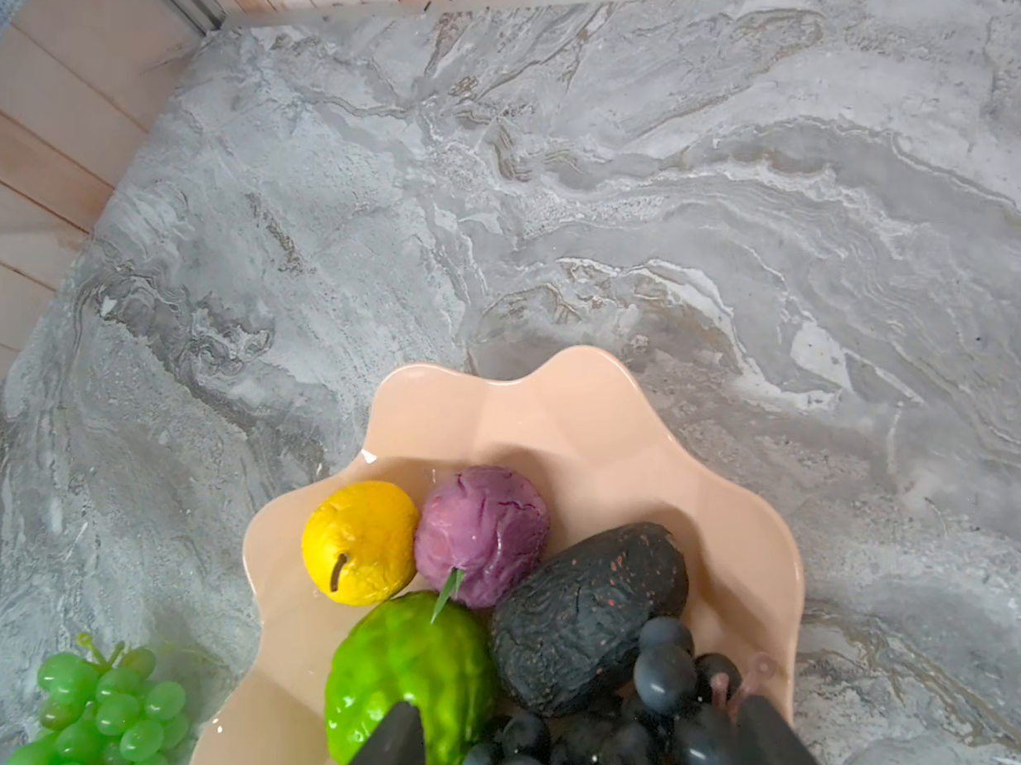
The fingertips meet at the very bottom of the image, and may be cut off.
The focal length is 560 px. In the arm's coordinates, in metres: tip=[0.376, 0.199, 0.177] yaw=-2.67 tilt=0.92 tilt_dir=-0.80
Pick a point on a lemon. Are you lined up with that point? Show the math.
Lemon: pixel (362, 541)
Spot straight below the gripper: (662, 700)
Gap right in the picture ≈ -0.118 m
Gap up in the picture ≈ 0.052 m
Picture right, in the arm's axes = (cos(yaw), sin(yaw)) = (cos(-2.67), sin(-2.67)) = (-0.891, -0.454)
Picture up, in the arm's axes = (-sin(yaw), cos(yaw)) = (0.454, -0.891)
Move = gap right · picture right + gap up · picture up = -0.118 · (-0.891, -0.454) + 0.052 · (0.454, -0.891) = (0.129, 0.007) m
Target = tip + move = (0.376, 0.199) + (0.129, 0.007) = (0.505, 0.206) m
Distance to move = √(0.129² + 0.007²) = 0.129 m
Lined up (within 0.02 m)? 0.129 ≥ 0.02, so no
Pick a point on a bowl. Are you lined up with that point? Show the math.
Bowl: pixel (554, 425)
Spot straight below the gripper: (662, 700)
Gap right in the picture ≈ -0.051 m
Gap up in the picture ≈ 0.102 m
Picture right, in the arm's axes = (cos(yaw), sin(yaw)) = (cos(-2.67), sin(-2.67)) = (-0.891, -0.454)
Picture up, in the arm's axes = (-sin(yaw), cos(yaw)) = (0.454, -0.891)
Move = gap right · picture right + gap up · picture up = -0.051 · (-0.891, -0.454) + 0.102 · (0.454, -0.891) = (0.092, -0.068) m
Target = tip + move = (0.376, 0.199) + (0.092, -0.068) = (0.468, 0.131) m
Distance to move = √(0.092² + (-0.068)²) = 0.114 m
Lined up (within 0.02 m)? 0.114 ≥ 0.02, so no
